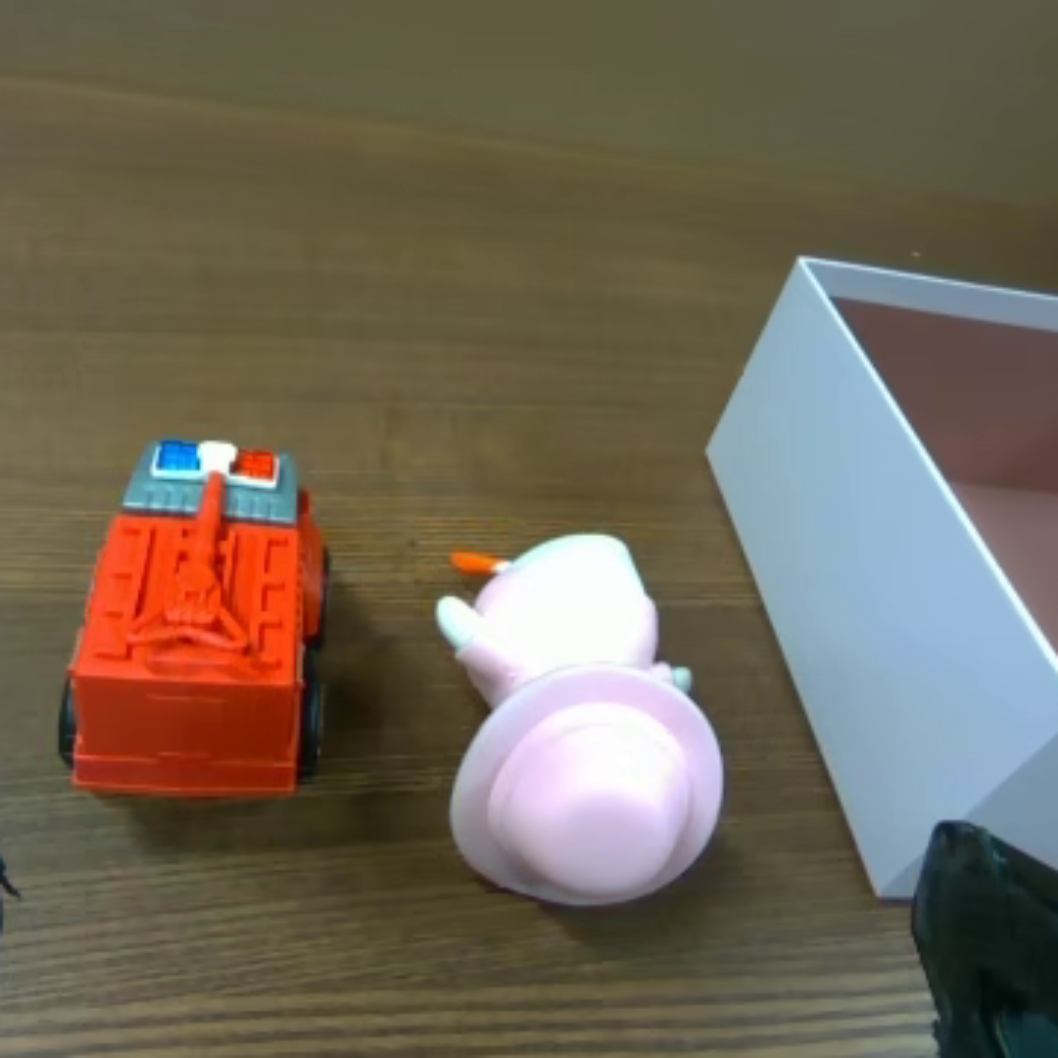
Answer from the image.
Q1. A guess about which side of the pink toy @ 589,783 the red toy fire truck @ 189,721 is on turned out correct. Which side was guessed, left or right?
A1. Left.

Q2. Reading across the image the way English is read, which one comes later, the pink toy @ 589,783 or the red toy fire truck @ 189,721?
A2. The pink toy.

